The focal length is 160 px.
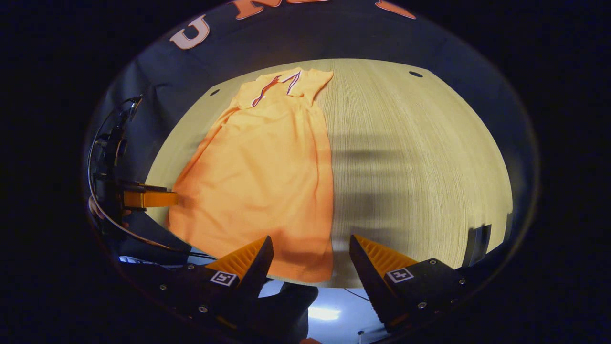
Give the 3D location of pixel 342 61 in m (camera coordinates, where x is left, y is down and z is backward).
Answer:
(-0.131, -0.471, -0.399)

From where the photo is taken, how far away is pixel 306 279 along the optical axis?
5.39 inches

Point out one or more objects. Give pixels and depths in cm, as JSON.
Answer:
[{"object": "shirt", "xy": [267, 172], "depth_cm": 21.5}, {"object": "worktop", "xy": [410, 162], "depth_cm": 18.1}]

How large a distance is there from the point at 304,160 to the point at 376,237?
146 mm

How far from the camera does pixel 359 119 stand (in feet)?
0.778

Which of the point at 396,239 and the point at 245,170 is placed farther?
the point at 245,170

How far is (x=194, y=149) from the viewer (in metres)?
0.298

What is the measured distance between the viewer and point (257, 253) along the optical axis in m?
0.109

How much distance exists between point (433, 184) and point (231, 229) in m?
0.287

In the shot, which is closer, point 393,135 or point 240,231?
point 240,231

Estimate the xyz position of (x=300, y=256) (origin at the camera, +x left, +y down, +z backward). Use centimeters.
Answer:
(0.7, 10.3, -15.1)

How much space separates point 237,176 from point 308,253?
0.534 ft

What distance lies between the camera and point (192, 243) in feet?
0.571

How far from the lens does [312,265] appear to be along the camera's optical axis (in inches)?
5.68

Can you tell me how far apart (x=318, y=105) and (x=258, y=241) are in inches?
11.08

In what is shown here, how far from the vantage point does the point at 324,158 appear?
208mm

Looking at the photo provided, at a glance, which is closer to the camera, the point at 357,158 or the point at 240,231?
the point at 240,231

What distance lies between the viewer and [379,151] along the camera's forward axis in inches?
7.89
